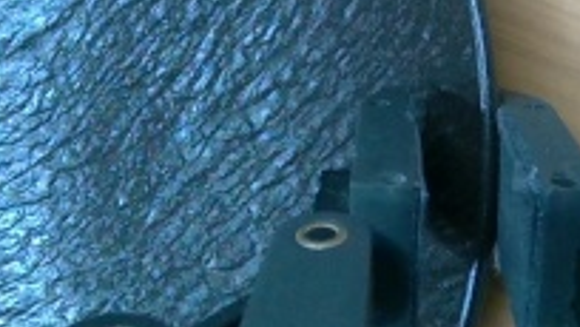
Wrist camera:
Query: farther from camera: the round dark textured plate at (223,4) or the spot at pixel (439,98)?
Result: the round dark textured plate at (223,4)
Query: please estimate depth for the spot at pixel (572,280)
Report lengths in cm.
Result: 7.3 cm
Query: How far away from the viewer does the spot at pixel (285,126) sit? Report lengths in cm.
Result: 13.7 cm
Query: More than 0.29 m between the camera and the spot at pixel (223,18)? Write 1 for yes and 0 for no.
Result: 0
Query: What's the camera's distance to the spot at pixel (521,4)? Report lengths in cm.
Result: 11.0 cm
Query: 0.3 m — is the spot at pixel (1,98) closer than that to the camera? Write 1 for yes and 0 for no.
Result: 1
